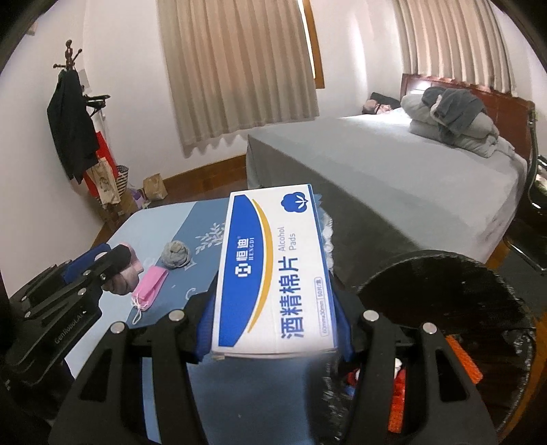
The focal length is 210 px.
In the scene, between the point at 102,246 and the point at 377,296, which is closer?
the point at 102,246

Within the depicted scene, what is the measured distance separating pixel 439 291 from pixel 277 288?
1.066 feet

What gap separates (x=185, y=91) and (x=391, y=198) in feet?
6.584

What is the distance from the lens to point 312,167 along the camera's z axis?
83.7 centimetres

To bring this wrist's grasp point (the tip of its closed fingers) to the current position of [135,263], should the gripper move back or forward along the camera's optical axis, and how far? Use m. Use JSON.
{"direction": "forward", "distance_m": 0.027}

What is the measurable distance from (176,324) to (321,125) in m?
1.658

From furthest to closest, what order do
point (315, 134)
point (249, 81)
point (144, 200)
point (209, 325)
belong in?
point (144, 200), point (249, 81), point (315, 134), point (209, 325)

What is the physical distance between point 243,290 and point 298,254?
32 mm

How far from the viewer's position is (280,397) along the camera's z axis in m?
0.164

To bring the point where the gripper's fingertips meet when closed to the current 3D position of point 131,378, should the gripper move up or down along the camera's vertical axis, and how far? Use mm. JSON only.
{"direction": "down", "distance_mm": 17}

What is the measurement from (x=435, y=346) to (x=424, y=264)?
270 millimetres

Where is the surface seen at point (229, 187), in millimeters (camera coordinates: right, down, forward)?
(-440, -366, 1998)

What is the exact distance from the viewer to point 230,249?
10.8 centimetres

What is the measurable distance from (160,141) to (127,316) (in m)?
2.046

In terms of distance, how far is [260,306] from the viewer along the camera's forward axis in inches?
3.43

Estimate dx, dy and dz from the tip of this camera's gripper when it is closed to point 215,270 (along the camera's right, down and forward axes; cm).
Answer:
(-10.1, 4.0, 21.1)

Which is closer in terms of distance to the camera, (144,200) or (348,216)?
(348,216)

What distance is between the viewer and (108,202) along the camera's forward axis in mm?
1146

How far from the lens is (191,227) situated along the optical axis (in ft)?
1.504

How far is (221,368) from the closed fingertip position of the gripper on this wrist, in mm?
164

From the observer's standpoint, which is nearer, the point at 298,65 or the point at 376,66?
the point at 298,65

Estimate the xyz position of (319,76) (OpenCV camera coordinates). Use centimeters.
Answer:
(52.3, -176.0, 198.9)

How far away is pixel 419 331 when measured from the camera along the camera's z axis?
2.34 inches

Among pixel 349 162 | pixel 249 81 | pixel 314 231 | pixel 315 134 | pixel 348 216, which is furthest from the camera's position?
pixel 249 81

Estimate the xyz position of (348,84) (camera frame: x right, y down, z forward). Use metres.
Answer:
(0.959, -1.826, 2.164)

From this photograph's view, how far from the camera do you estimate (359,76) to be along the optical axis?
2137 mm

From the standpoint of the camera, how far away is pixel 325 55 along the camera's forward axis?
1871mm
